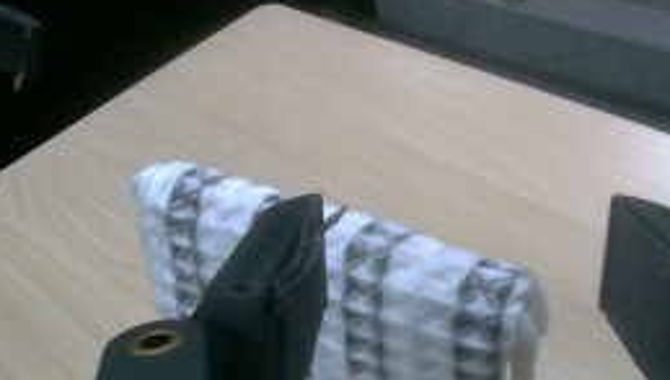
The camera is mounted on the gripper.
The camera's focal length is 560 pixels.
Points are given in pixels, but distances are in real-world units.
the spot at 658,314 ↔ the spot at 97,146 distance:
21.9 inches.
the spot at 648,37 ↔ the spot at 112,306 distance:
61.6 inches.
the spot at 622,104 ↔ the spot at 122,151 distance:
47.7 inches.
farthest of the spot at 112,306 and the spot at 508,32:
The spot at 508,32.
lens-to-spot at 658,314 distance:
3.1 inches.
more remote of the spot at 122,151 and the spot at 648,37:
The spot at 648,37.
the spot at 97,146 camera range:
22.1 inches.
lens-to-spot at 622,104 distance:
52.3 inches.
